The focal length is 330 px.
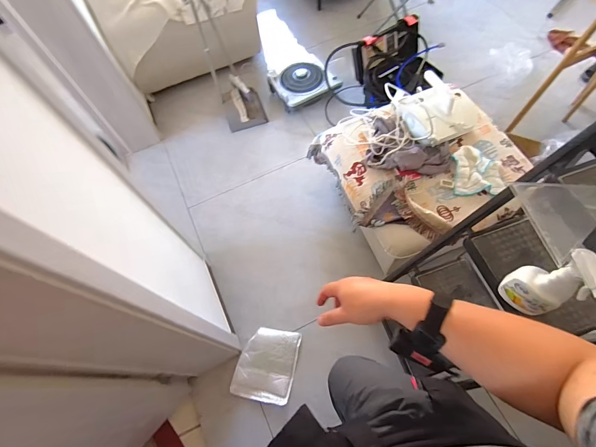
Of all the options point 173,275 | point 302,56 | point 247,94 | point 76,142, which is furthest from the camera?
point 302,56

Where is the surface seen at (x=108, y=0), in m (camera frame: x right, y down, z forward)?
(-0.890, -1.046, 1.540)

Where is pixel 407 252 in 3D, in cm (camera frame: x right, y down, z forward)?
(38.1, 10.0, 114.6)

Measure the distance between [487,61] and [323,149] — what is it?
130.9 cm

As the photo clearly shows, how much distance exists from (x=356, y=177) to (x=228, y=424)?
3.540 feet

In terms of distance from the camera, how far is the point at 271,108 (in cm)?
198.7

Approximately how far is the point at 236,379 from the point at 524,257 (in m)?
1.099

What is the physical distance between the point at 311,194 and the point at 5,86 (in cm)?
122.9

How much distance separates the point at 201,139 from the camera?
6.178 feet

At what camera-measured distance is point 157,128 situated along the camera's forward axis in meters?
1.932

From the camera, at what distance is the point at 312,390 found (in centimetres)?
124.1

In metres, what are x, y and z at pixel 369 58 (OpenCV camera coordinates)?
(0.385, -0.889, 1.767)

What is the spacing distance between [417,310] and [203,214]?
1435 mm

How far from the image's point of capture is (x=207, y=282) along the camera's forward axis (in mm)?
1332

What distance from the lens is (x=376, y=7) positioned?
2288 mm

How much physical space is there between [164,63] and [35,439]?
5.753 ft

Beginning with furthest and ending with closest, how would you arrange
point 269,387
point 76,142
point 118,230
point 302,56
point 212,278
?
point 302,56 → point 212,278 → point 269,387 → point 118,230 → point 76,142

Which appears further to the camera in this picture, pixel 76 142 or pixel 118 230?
pixel 118 230

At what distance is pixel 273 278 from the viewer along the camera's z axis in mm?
1559

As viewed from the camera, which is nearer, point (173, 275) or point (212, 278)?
point (173, 275)

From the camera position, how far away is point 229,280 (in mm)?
1538

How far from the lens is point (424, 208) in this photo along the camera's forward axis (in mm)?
1140

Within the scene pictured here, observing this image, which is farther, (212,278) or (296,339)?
(212,278)
